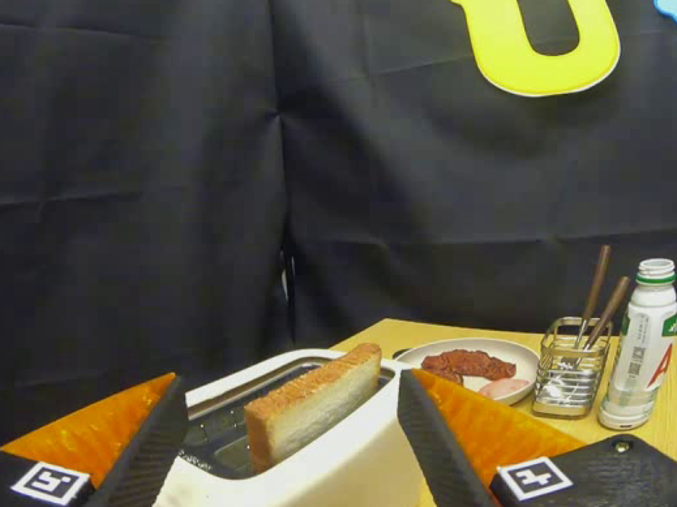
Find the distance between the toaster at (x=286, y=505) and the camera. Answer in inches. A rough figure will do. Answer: 6
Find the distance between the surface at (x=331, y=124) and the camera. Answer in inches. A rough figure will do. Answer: 34
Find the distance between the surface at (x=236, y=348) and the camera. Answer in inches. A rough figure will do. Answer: 35
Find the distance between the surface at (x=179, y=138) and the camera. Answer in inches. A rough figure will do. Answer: 30
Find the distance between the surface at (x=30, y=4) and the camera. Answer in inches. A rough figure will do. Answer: 19
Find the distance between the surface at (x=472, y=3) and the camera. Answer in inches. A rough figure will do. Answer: 25
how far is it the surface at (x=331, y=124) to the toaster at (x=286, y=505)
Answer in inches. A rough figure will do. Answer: 33
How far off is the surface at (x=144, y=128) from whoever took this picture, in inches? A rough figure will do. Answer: 27
